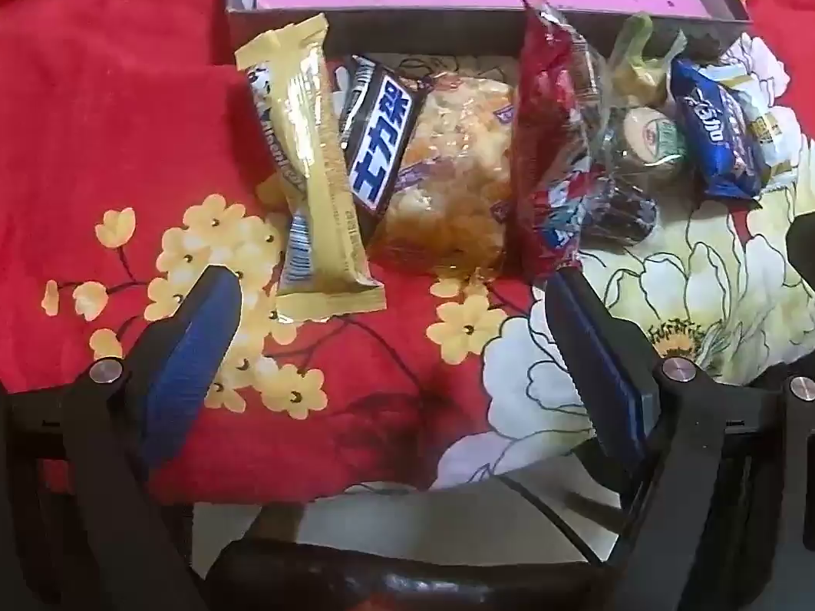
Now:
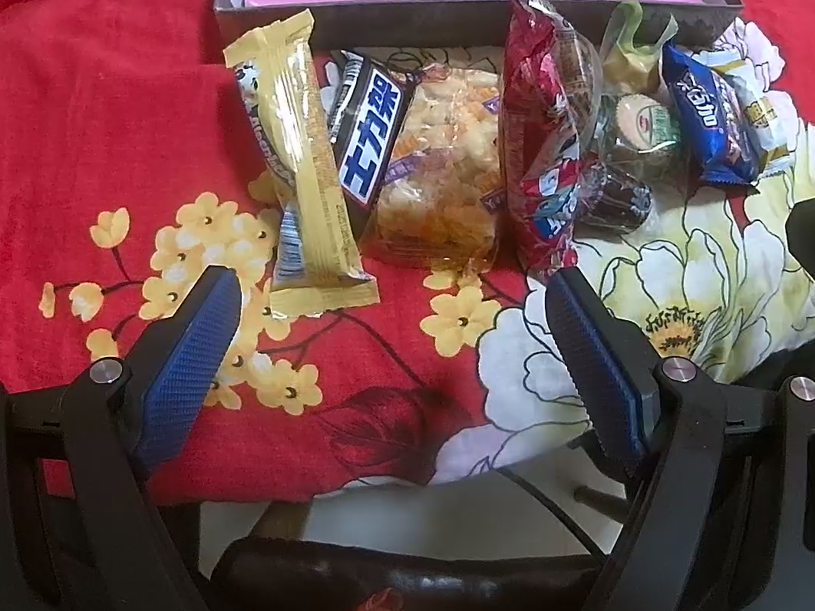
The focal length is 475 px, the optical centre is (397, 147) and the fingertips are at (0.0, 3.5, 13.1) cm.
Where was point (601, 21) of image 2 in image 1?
[611, 33]
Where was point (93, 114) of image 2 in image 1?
[100, 112]
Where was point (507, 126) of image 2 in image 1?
[520, 138]
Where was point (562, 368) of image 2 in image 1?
[565, 376]
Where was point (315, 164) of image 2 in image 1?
[326, 170]
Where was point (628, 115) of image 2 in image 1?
[635, 128]
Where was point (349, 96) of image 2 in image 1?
[360, 101]
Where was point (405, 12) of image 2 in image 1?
[417, 19]
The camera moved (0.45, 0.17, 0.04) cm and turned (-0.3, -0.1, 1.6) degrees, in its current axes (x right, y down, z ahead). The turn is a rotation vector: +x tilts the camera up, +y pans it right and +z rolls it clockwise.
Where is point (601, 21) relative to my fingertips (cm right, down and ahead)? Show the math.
In image 1: (611, 33)
Lens distortion: too large to triangulate
Estimated depth ≈ 22.2 cm
Right of the camera ≈ 10.5 cm
Down from the camera ≈ -6.5 cm
From the fingertips = (right, down, depth) − fingertips = (10.5, -6.5, 22.2) − (0.0, 3.5, 13.1) = (10.5, -10.0, 9.1) cm
Is that point where the fingertips would close? no
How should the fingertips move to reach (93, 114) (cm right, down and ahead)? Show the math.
In image 1: (100, 112)
Lens distortion: too large to triangulate
Estimated depth ≈ 19.3 cm
Right of the camera ≈ -14.5 cm
Down from the camera ≈ -1.6 cm
From the fingertips = (right, down, depth) − fingertips = (-14.5, -1.6, 19.3) − (0.0, 3.5, 13.1) = (-14.5, -5.1, 6.2) cm
Is that point where the fingertips would close? no
